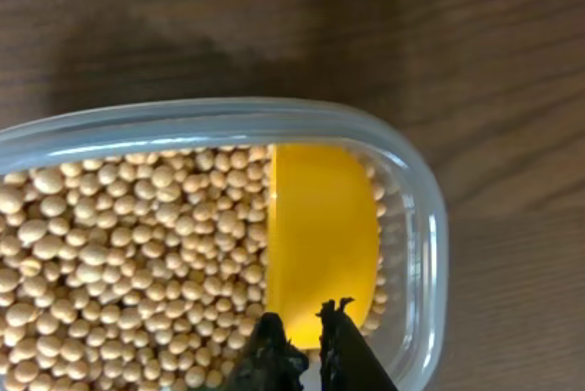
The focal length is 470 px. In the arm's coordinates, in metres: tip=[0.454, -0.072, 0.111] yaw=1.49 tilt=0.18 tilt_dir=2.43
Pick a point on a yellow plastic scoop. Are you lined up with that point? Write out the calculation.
Yellow plastic scoop: pixel (322, 227)
Where the gripper would land: (272, 241)
Gap right in the image ≈ 0.017 m
Gap up in the image ≈ 0.005 m
Image right, in the arm's axes = (cos(yaw), sin(yaw)) = (cos(1.49), sin(1.49)) = (0.081, 0.997)
Image up, in the arm's axes = (-sin(yaw), cos(yaw)) = (-0.997, 0.081)
Move = gap right × image right + gap up × image up = 0.017 × (0.081, 0.997) + 0.005 × (-0.997, 0.081) = (-0.004, 0.017) m
Target = tip + move = (0.454, -0.072) + (-0.004, 0.017) = (0.450, -0.055) m
Length of the move = √((-0.004)² + 0.017²) = 0.017 m
Lined up (within 0.02 m)? 0.017 < 0.02, so yes
